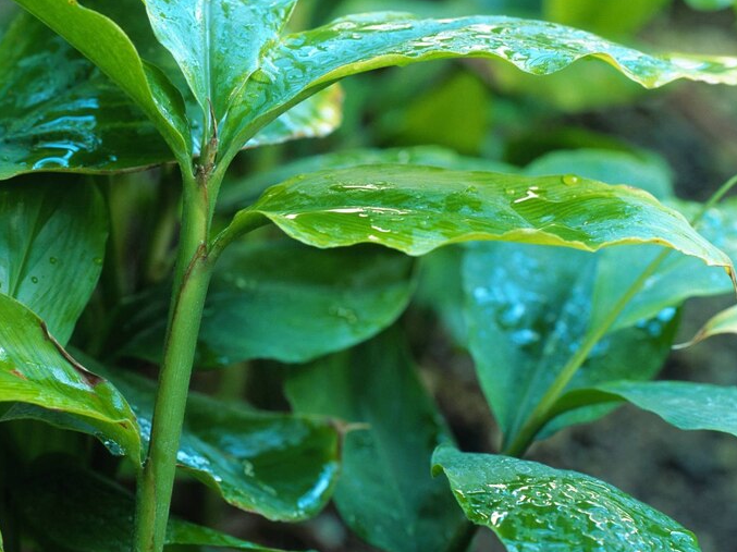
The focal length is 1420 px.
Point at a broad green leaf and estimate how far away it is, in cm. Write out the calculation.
Location: (466, 212)
Edges: (240, 212), (727, 260)
Size in pixels = √((727 - 240)² + (260 - 212)²) = 489 px
Actual size ≈ 16.7 cm
Distance from the camera = focal length · actual size / size in pixels = 1420 · 16.7 / 489 = 48.5 cm
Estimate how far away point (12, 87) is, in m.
0.577
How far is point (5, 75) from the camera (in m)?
0.581
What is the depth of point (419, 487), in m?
0.674
